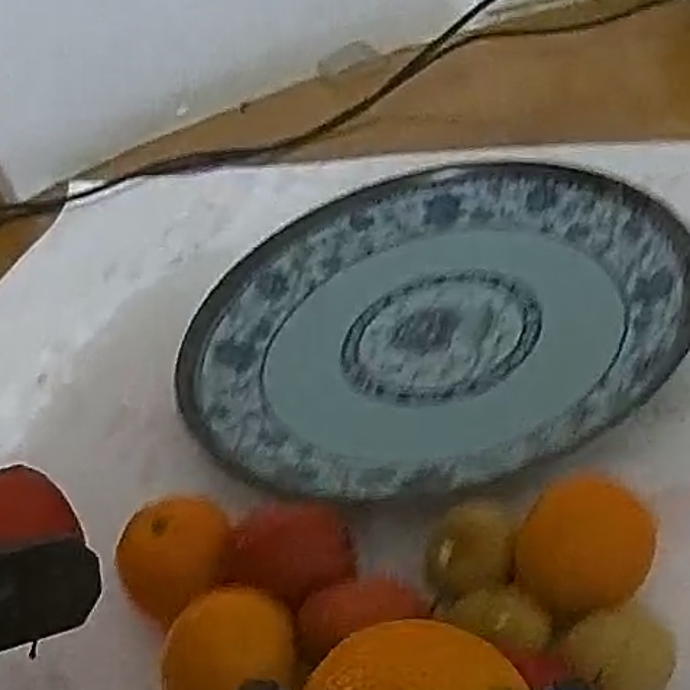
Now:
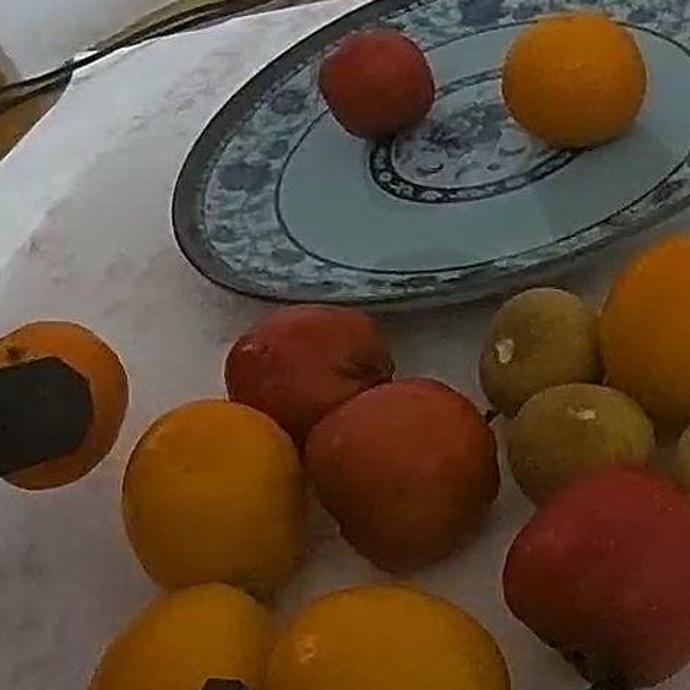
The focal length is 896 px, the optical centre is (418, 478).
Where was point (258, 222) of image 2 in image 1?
[246, 400]
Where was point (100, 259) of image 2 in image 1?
[104, 407]
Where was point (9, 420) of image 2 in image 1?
moved
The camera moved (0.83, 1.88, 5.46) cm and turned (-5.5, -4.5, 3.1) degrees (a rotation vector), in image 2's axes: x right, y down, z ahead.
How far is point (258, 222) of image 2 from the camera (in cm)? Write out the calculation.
Match in image 1: (246, 400)
Lens distortion: too large to triangulate
Depth by eye ~ 23.6 cm
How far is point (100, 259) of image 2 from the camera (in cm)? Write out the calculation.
Match in image 1: (104, 407)
Lens distortion: too large to triangulate
Depth by eye ~ 27.2 cm
